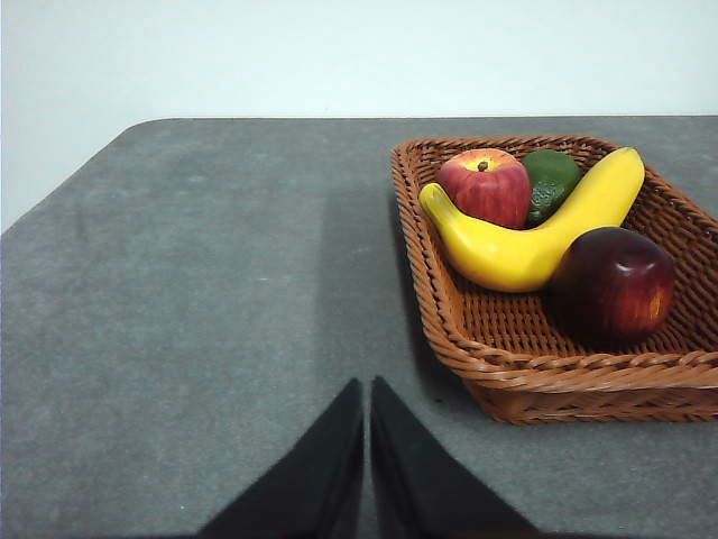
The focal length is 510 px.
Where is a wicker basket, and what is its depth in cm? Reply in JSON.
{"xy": [530, 375], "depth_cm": 20.7}
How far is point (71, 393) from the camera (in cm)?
27.3
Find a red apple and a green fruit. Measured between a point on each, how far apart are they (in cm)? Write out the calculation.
Red apple: at (487, 184), depth ≈ 33.7 cm
Green fruit: at (554, 174), depth ≈ 38.3 cm
Offset in the image plane ≈ 6.3 cm
Depth offset = 38.3 - 33.7 = 4.6 cm
Straight-line distance = √(offset in the image plane² + depth offset²) = √(6.3² + 4.6²) = 7.8 cm
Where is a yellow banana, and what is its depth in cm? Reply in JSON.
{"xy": [497, 257], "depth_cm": 30.6}
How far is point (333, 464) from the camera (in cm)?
8.3
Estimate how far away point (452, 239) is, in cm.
30.7
